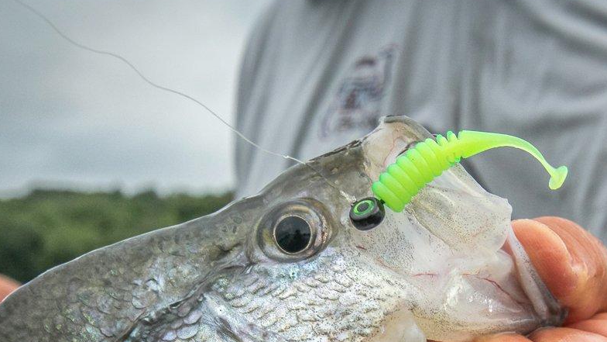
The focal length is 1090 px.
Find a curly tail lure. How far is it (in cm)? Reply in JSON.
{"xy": [433, 167], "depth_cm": 27.9}
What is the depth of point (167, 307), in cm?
29.2
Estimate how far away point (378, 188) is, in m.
0.285
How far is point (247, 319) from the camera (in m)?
0.291
